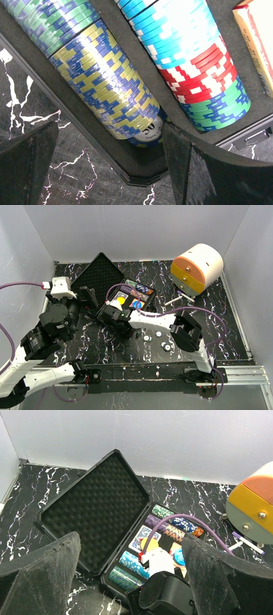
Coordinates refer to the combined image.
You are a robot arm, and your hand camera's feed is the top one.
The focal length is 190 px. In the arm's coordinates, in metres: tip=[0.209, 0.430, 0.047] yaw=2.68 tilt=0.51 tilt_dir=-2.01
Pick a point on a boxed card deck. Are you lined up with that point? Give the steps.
Boxed card deck: at (271, 46)
Where the gripper would land: (108, 125)
Gap right in the picture ≈ 0.094 m
Gap up in the picture ≈ 0.062 m
Picture right, in the arm's axes = (cos(yaw), sin(yaw)) = (cos(2.68), sin(2.68)) = (-0.895, 0.445)
Picture up, in the arm's axes = (-sin(yaw), cos(yaw)) = (-0.445, -0.895)
Move = gap right × picture right + gap up × picture up = 0.094 × (-0.895, 0.445) + 0.062 × (-0.445, -0.895) = (-0.112, -0.014) m
Goal = tip + move = (0.209, 0.430) + (-0.112, -0.014) = (0.097, 0.416) m
Length of the move = √((-0.112)² + (-0.014)²) = 0.113 m
Lined up (within 0.02 m)? 0.113 ≥ 0.02, so no
